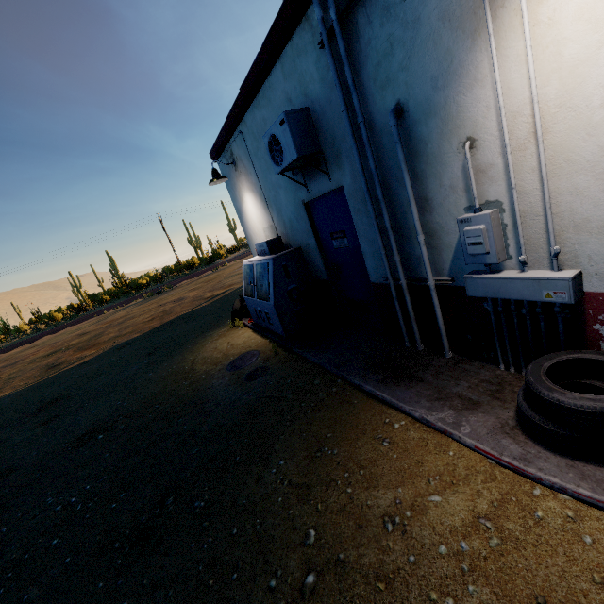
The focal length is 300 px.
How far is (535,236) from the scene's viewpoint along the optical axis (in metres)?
2.29

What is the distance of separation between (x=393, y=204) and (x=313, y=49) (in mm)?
1973

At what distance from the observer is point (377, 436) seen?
2.78 metres

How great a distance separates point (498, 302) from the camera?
8.79 feet

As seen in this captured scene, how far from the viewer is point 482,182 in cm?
245

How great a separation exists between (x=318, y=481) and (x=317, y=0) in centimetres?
452

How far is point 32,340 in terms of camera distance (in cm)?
2598

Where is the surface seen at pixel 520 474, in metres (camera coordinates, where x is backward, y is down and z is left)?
(-2.00, 1.14, -1.45)

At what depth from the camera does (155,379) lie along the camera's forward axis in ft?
22.4

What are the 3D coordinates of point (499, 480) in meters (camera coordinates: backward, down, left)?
(-2.03, 1.20, -1.33)

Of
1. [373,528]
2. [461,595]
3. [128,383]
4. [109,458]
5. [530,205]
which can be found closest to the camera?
[461,595]

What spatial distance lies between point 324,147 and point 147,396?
5.54m

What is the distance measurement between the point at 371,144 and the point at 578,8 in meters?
1.78

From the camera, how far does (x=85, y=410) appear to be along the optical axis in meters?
6.75

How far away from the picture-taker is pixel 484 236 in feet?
8.11

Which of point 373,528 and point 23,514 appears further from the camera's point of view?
point 23,514

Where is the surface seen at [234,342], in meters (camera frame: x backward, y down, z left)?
(-6.93, 0.92, 1.55)

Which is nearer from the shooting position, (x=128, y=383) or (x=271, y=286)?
(x=271, y=286)

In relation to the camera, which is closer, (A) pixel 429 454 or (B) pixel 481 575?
(B) pixel 481 575

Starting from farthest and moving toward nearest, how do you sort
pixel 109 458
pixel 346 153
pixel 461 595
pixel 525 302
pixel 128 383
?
pixel 128 383, pixel 109 458, pixel 346 153, pixel 525 302, pixel 461 595

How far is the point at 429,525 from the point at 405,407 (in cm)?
107

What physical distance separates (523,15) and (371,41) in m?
1.36

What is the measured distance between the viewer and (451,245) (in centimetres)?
294
